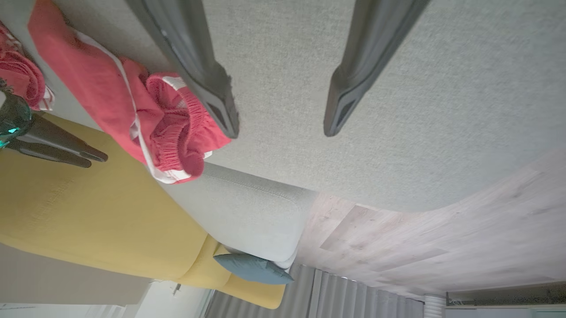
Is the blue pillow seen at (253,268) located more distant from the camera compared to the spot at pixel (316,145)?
Yes

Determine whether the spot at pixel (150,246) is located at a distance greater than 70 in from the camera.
No

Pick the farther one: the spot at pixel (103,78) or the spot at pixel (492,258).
spot at pixel (492,258)

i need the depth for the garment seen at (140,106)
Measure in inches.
8.9

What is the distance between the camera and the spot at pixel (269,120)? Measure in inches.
10.7

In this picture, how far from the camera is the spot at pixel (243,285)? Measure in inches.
97.1

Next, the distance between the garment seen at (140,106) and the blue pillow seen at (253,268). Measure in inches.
61.6

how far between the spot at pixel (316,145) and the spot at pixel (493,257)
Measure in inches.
67.6

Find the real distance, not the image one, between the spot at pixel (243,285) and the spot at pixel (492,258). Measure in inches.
90.7

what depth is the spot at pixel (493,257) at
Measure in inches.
49.3

